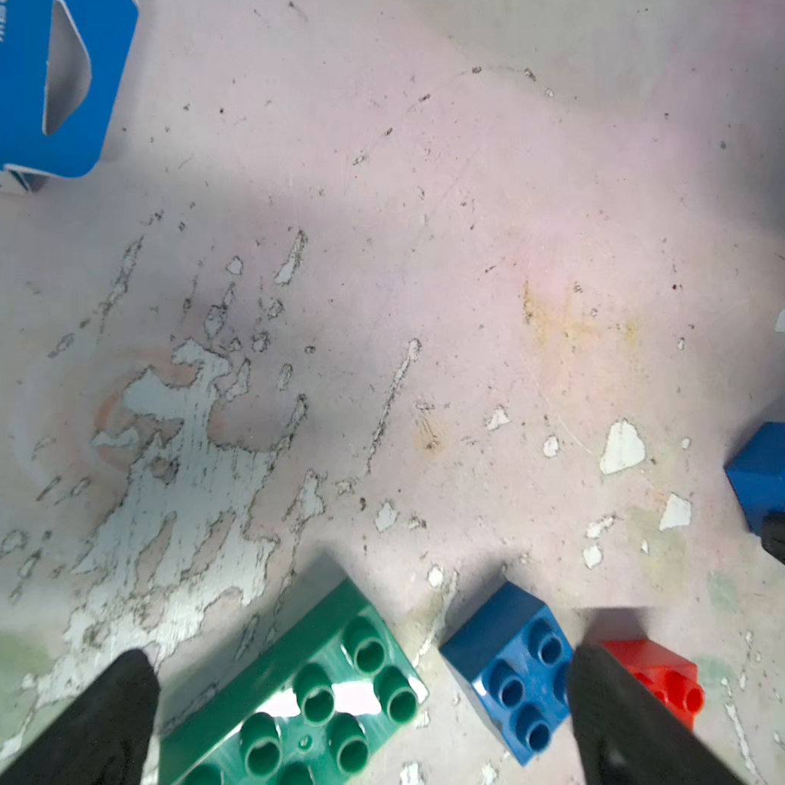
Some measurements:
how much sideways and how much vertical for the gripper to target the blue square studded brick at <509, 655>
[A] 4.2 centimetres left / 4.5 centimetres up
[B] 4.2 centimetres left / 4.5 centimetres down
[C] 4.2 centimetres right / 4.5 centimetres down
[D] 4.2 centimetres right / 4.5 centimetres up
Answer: C
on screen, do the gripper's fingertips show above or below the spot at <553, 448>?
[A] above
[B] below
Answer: B
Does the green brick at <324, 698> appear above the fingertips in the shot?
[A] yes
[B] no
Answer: B
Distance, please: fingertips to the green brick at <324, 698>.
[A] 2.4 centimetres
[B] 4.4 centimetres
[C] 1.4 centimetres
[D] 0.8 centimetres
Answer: B
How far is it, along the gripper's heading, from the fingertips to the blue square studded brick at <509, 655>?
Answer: 3.1 centimetres
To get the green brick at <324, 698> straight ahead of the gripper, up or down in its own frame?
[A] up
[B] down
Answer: B
